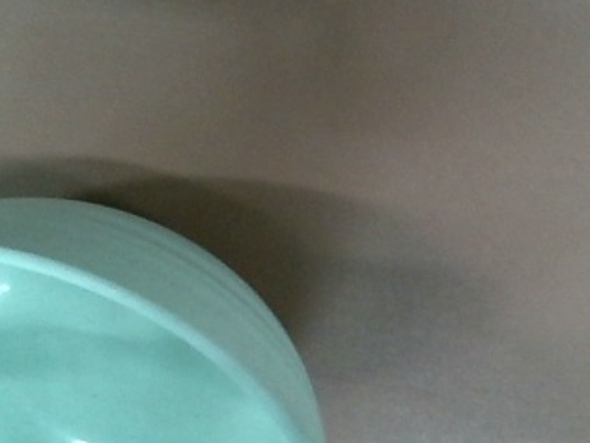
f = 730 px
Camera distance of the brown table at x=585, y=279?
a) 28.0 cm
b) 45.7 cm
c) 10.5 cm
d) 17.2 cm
d
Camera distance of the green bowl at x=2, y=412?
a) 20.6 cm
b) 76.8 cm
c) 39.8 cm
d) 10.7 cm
a
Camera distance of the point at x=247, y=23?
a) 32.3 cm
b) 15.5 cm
b
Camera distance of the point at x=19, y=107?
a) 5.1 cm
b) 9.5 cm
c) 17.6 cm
c
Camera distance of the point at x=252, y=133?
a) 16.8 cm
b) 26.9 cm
a
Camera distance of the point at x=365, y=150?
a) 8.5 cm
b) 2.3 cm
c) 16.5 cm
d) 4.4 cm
c
